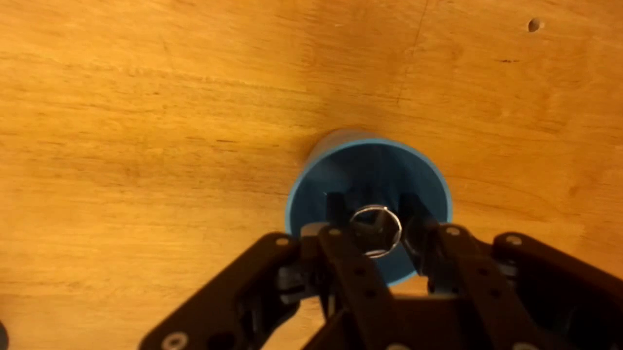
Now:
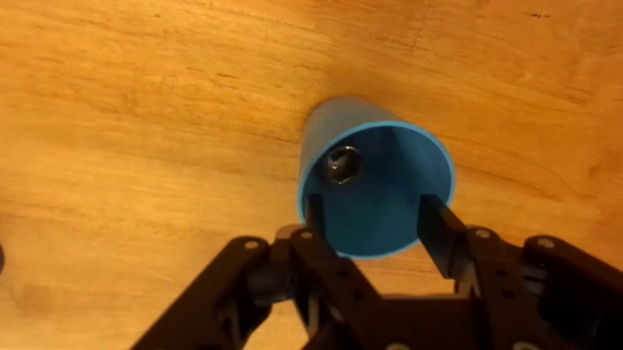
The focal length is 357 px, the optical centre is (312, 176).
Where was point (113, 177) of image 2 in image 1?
[118, 247]
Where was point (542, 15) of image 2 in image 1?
[511, 60]
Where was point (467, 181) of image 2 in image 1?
[461, 212]
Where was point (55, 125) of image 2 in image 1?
[58, 204]
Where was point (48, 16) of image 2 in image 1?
[50, 104]
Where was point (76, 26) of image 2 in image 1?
[77, 110]
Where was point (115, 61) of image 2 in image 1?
[117, 139]
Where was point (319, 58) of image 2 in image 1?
[312, 117]
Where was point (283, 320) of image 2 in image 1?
out of view
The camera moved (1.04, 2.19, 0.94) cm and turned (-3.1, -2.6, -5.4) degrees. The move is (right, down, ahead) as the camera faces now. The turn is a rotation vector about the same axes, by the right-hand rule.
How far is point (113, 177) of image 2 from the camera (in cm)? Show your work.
Same point in image 1: (118, 247)
Lens distortion: small
Corrected for the turn = (118, 247) rotated by (3.1, 2.6, 5.4) degrees = (135, 209)
Shift in y = 209 - 177 = 32 px
Pixels from centre = 209 - 176 = 33 px
Depth = (focal length × move down - pixels from centre × move ahead) / shift = (357 × 2.19 - 33 × 0.94) / 32 = (781.83 - 31.02) / 32 = 750.81 / 32 = 23.5 cm
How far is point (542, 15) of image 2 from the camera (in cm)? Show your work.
Same point in image 1: (511, 60)
Lens distortion: small
Corrected for the turn = (511, 60) rotated by (3.1, 2.6, 5.4) degrees = (548, 56)
Shift in y = 56 - 15 = 41 px
Pixels from centre = 56 - 176 = -120 px
Depth = (focal length × move down - pixels from centre × move ahead) / shift = (357 × 2.19 - (-120) × 0.94) / 41 = (781.83 - (-112.8)) / 41 = 894.63 / 41 = 21.8 cm
